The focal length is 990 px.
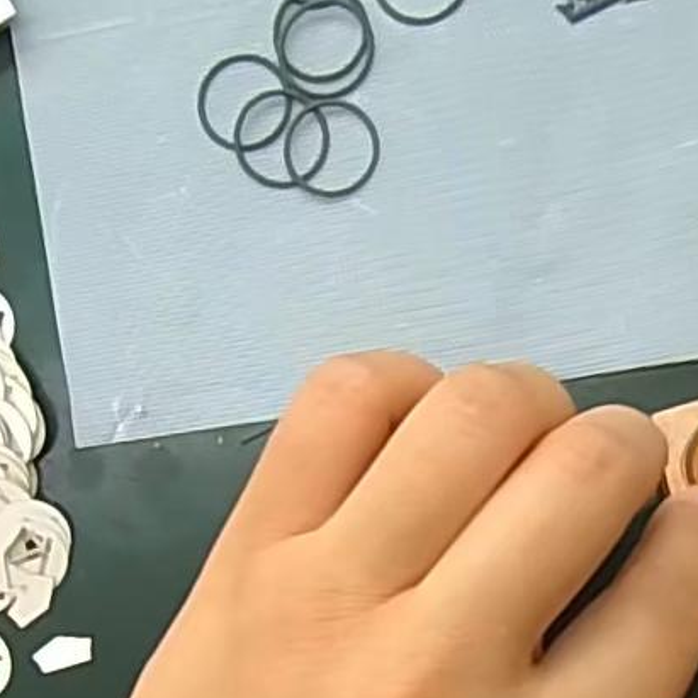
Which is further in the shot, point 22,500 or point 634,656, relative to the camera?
point 22,500

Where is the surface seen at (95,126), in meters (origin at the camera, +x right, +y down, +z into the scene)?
(-0.057, -0.048, 0.227)

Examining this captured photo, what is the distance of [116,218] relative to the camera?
22.5cm

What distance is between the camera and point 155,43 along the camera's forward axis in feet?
0.748

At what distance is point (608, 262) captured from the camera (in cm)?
22.1

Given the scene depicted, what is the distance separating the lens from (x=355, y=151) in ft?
0.737

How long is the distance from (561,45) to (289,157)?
0.062 meters

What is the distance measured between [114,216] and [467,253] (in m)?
0.078

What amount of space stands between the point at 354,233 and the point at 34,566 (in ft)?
0.336

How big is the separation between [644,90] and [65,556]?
0.527 ft

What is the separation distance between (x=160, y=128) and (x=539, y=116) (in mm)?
82

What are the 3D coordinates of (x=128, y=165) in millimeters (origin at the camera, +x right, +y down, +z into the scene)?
(-49, -39, 226)

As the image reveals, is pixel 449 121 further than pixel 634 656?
Yes

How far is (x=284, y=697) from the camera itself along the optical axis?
0.148m

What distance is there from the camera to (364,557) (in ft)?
0.490

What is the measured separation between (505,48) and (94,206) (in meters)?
0.095

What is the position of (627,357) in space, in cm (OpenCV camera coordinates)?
(5.9, 0.3, 22.0)

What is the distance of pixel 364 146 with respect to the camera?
0.225m

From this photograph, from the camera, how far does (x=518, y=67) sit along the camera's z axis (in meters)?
0.227

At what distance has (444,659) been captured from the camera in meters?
0.139
